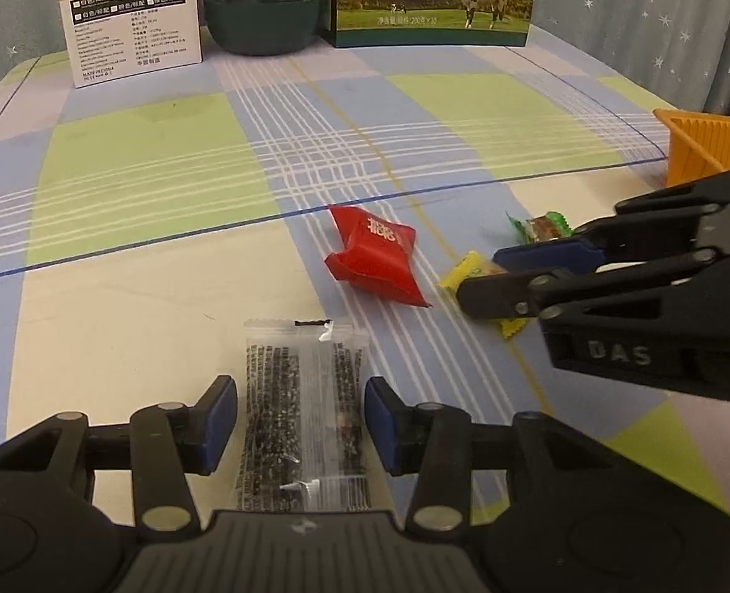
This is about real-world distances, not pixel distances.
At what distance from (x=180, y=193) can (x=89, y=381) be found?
0.13 metres

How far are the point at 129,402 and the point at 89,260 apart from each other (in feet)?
0.30

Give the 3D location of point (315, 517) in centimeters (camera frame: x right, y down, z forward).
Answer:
(-0.6, 3.2, 6.2)

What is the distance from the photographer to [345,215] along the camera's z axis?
0.744ft

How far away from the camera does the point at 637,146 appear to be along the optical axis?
373 millimetres

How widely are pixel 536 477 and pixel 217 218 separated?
0.22 m

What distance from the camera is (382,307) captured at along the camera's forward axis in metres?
0.21

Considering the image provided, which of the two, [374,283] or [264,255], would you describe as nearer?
[374,283]

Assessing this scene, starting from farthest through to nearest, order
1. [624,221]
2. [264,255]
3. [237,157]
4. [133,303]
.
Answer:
[237,157], [264,255], [133,303], [624,221]

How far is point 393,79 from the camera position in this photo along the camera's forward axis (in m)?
0.39

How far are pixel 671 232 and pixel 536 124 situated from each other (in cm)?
24.1

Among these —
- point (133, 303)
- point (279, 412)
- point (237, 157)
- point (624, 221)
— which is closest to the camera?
point (279, 412)

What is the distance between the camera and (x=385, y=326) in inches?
8.16

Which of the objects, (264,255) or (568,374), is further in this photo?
(264,255)

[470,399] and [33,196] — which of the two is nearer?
[470,399]

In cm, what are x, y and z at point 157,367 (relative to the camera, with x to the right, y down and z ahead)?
(-8.5, 3.0, 17.8)

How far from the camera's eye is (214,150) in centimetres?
28.8

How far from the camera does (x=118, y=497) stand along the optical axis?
0.449ft

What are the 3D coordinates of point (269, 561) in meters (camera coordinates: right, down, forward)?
(-0.011, 0.035, 0.053)

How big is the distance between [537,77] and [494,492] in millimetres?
455

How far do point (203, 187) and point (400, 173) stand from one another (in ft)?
0.40

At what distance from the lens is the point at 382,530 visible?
0.06 metres

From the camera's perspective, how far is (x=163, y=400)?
16.9cm
